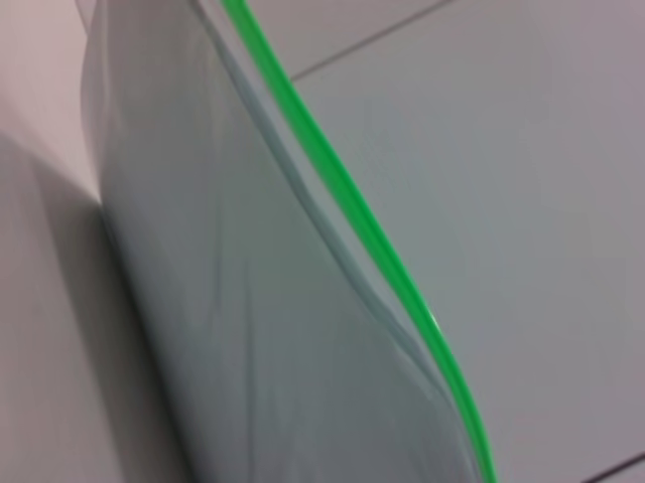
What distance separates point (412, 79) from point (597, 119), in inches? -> ~5.9 inches
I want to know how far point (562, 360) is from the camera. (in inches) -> About 16.0 inches from the camera.
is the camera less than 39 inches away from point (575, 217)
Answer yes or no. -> Yes.
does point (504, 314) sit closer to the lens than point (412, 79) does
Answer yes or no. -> Yes.
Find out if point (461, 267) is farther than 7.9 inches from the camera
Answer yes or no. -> Yes.
